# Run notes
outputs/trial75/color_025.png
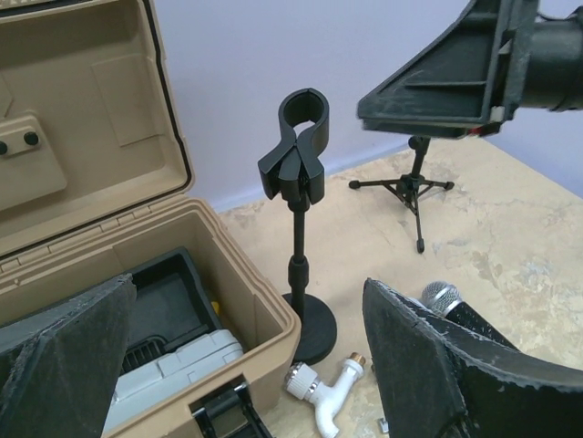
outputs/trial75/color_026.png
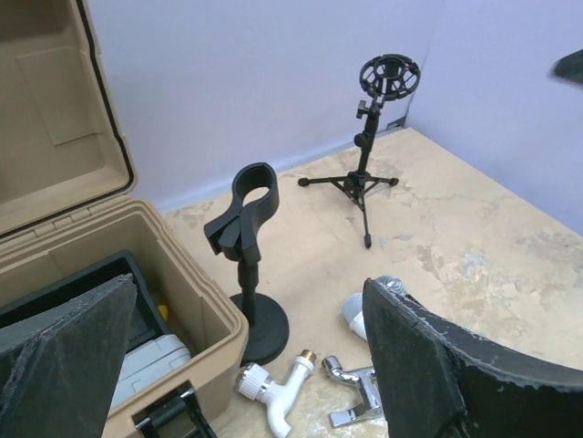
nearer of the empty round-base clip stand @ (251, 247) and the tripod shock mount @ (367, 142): the empty round-base clip stand
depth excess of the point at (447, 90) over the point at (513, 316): 29 cm
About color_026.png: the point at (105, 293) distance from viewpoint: 12 cm
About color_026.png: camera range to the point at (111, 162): 45 cm
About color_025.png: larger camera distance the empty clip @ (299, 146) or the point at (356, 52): the point at (356, 52)
